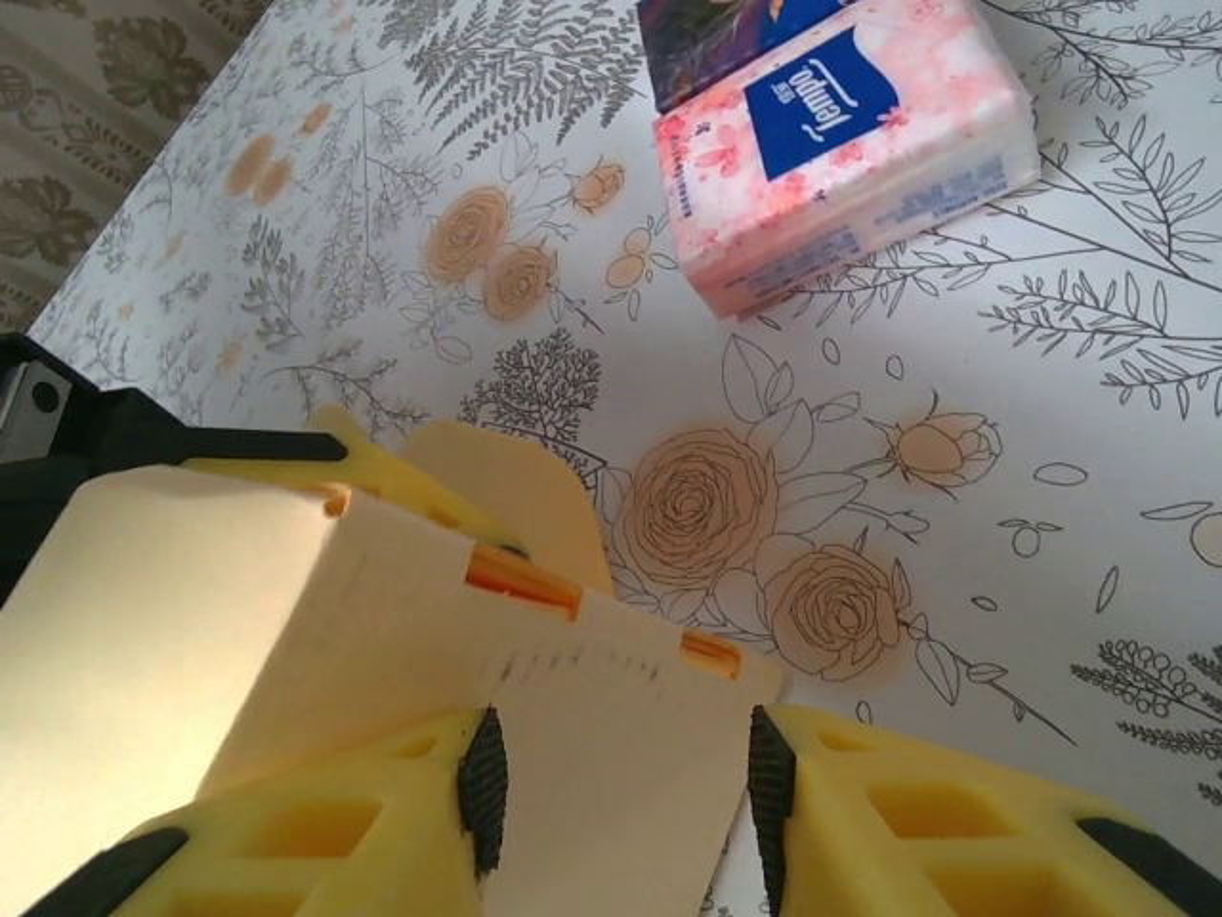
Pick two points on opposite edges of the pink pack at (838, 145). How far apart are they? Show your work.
Physical size ~ 5.4 cm
Endpoints: (790, 41), (885, 246)
Size in pixels = sqrt((885 - 790)**2 + (246 - 41)**2) = 226 px
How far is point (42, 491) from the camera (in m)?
0.117
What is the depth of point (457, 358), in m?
0.243
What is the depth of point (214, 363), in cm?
33.8
